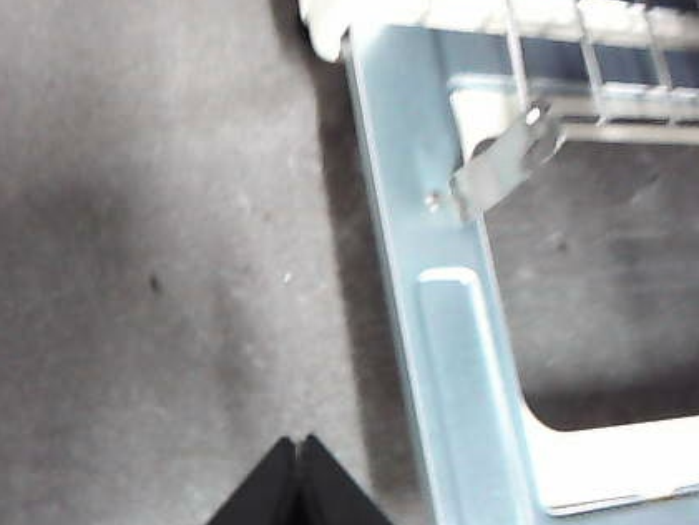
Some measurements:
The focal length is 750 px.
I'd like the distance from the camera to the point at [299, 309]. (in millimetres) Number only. 231
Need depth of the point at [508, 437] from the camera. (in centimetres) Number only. 19.3
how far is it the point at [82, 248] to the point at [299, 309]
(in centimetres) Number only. 6.7
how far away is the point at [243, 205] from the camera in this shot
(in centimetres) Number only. 23.5
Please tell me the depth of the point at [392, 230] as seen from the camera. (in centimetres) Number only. 20.3
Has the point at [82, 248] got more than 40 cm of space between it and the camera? Nope
